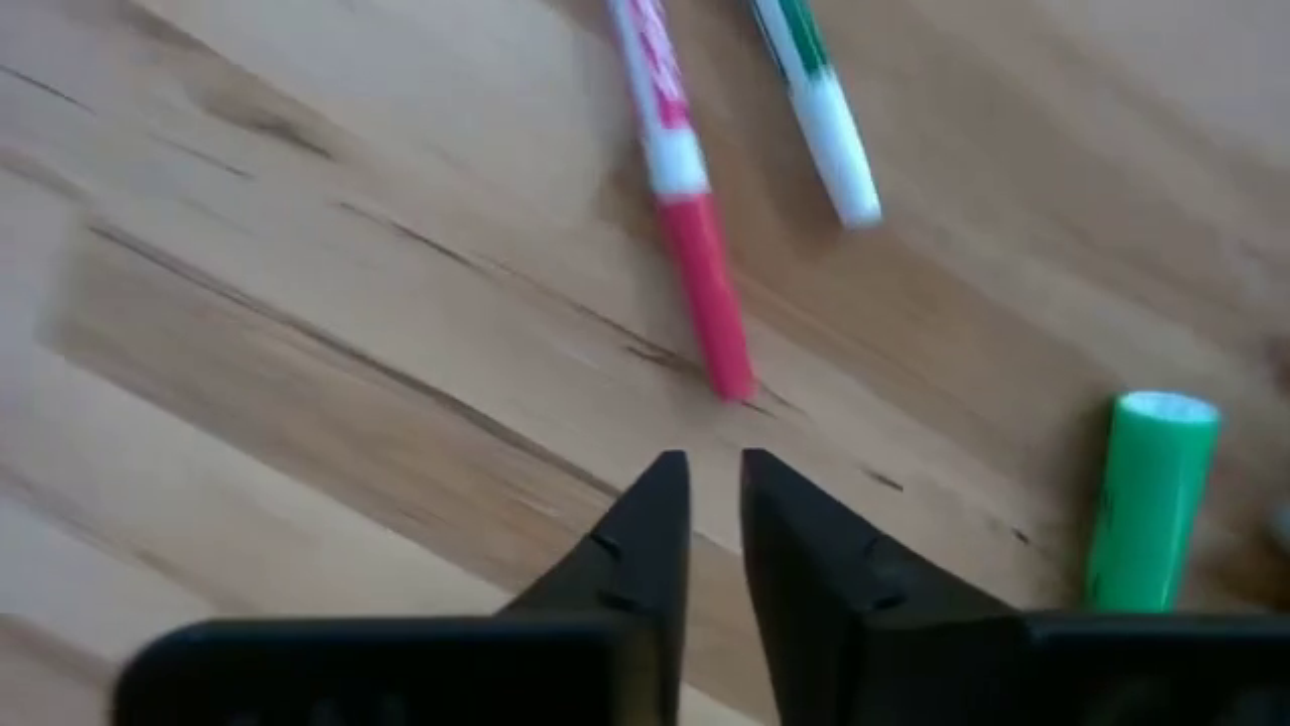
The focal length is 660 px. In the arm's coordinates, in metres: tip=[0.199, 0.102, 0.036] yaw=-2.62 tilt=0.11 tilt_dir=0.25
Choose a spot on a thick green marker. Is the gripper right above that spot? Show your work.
Thick green marker: at (1149, 503)
Where the gripper would land: (719, 387)
Error right in the image ≈ 0.098 m
Error up in the image ≈ -0.024 m
Image right, in the arm's axes = (cos(yaw), sin(yaw)) = (cos(-2.62), sin(-2.62)) = (-0.867, -0.498)
Image up, in the arm's axes = (-sin(yaw), cos(yaw)) = (0.498, -0.867)
Move = error right × image right + error up × image up = 0.098 × (-0.867, -0.498) + (-0.024) × (0.498, -0.867) = (-0.097, -0.028) m
Goal = tip + move = (0.199, 0.102) + (-0.097, -0.028) = (0.102, 0.074) m
Length of the move = √((-0.097)² + (-0.028)²) = 0.101 m
Lined up (within 0.02 m)? 0.101 ≥ 0.02, so no
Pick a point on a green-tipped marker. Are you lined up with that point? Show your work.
Green-tipped marker: at (819, 111)
Where the gripper would land: (719, 387)
Error right in the image ≈ 0.018 m
Error up in the image ≈ 0.059 m
Image right, in the arm's axes = (cos(yaw), sin(yaw)) = (cos(-2.62), sin(-2.62)) = (-0.867, -0.498)
Image up, in the arm's axes = (-sin(yaw), cos(yaw)) = (0.498, -0.867)
Move = error right × image right + error up × image up = 0.018 × (-0.867, -0.498) + 0.059 × (0.498, -0.867) = (0.014, -0.060) m
Goal = tip + move = (0.199, 0.102) + (0.014, -0.060) = (0.213, 0.042) m
Length of the move = √(0.014² + (-0.060)²) = 0.062 m
Lined up (within 0.02 m)? 0.062 ≥ 0.02, so no
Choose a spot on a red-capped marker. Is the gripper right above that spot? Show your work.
Red-capped marker: at (686, 263)
Where the gripper would land: (719, 387)
Error right in the image ≈ -0.008 m
Error up in the image ≈ 0.028 m
Image right, in the arm's axes = (cos(yaw), sin(yaw)) = (cos(-2.62), sin(-2.62)) = (-0.867, -0.498)
Image up, in the arm's axes = (-sin(yaw), cos(yaw)) = (0.498, -0.867)
Move = error right × image right + error up × image up = -0.008 × (-0.867, -0.498) + 0.028 × (0.498, -0.867) = (0.021, -0.020) m
Goal = tip + move = (0.199, 0.102) + (0.021, -0.020) = (0.220, 0.082) m
Length of the move = √(0.021² + (-0.020)²) = 0.029 m
Lined up (within 0.02 m)? 0.029 ≥ 0.02, so no
